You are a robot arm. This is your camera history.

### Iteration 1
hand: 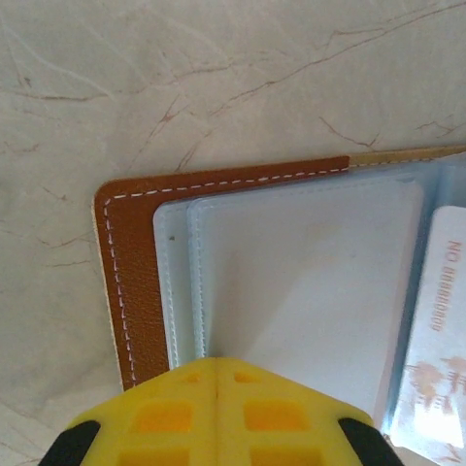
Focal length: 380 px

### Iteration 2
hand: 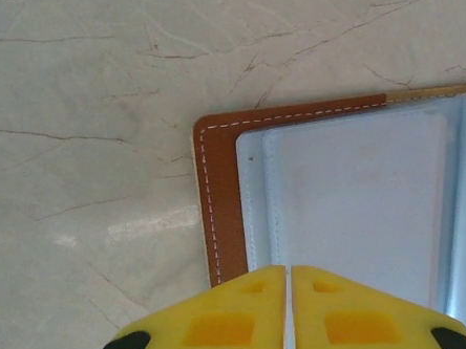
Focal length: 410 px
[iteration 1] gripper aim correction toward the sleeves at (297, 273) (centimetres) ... 1.9 right, then 2.5 up
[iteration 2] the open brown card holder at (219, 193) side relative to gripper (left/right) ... left
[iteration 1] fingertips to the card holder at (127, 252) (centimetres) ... 3.9
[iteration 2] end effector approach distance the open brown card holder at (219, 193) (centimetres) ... 2.9
